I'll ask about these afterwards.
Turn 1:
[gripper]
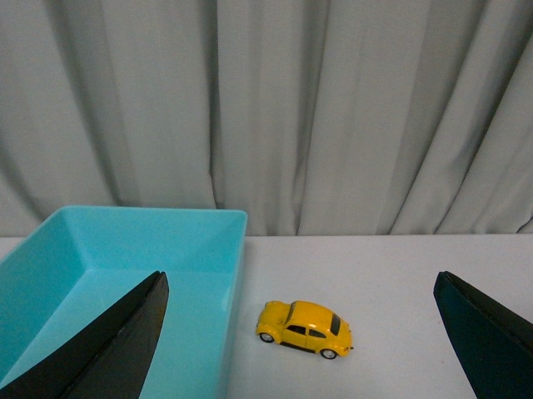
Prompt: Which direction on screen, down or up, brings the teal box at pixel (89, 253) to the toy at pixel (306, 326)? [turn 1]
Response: down

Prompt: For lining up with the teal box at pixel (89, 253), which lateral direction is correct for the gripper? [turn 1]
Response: left

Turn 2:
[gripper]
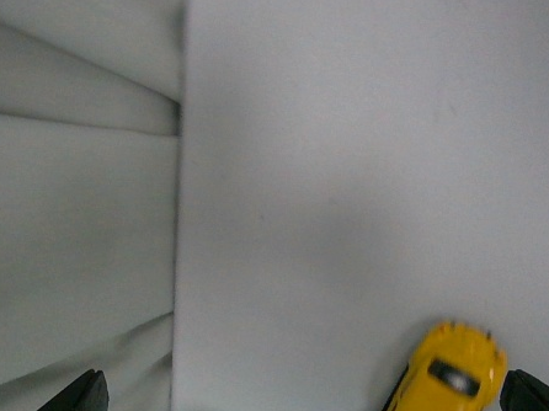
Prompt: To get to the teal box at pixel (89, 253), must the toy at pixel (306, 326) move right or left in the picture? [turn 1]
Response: left

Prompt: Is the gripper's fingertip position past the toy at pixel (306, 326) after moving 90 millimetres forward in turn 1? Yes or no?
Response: no

